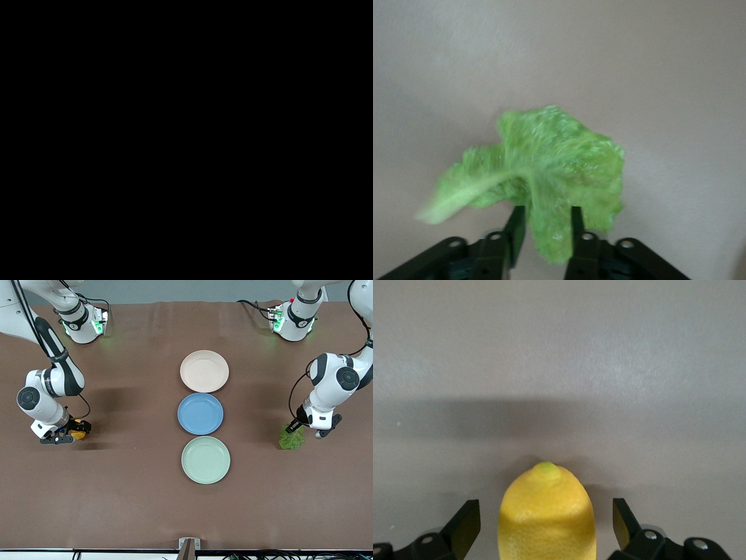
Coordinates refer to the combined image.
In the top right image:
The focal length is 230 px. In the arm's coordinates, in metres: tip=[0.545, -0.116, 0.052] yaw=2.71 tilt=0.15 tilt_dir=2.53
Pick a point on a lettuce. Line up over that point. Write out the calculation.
Lettuce: at (548, 163)
Going straight down, the gripper lands at: (546, 224)
Gap right in the picture ≈ 0.005 m
Gap up in the picture ≈ 0.043 m
Picture right, in the arm's axes = (cos(yaw), sin(yaw)) = (cos(2.71), sin(2.71)) = (-0.908, 0.418)
Picture up, in the arm's axes = (-sin(yaw), cos(yaw)) = (-0.418, -0.908)
Move = gap right × picture right + gap up × picture up = 0.005 × (-0.908, 0.418) + 0.043 × (-0.418, -0.908) = (-0.023, -0.037) m
Goal = tip + move = (0.545, -0.116) + (-0.023, -0.037) = (0.522, -0.153) m
Distance to move = √((-0.023)² + (-0.037)²) = 0.044 m
Lined up already (within 0.02 m)? 0.044 ≥ 0.02, so no
